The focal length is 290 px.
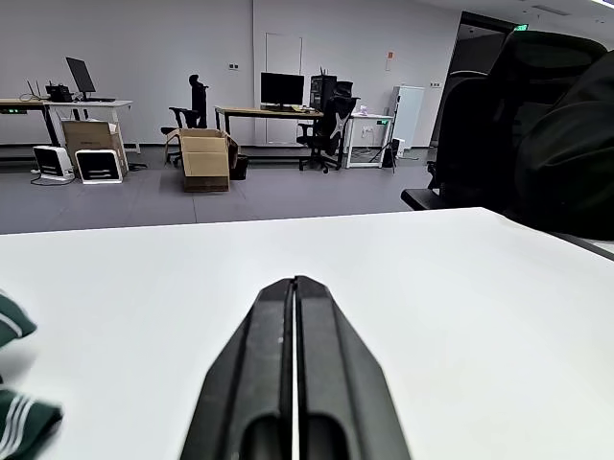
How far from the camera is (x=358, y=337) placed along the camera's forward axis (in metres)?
0.069

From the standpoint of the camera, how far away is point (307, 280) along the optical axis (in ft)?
0.291

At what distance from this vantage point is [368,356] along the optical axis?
65 mm

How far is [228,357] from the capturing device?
0.210ft

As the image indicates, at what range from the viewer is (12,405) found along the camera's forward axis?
0.505 feet

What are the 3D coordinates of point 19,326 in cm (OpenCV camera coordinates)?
(-20.1, 5.4, 20.2)

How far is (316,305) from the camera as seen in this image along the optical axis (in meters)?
0.075

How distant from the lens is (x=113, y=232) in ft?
1.227

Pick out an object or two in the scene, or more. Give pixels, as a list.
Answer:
- black office chair [536,125]
- brown cardboard box [204,158]

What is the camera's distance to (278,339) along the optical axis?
0.067 m
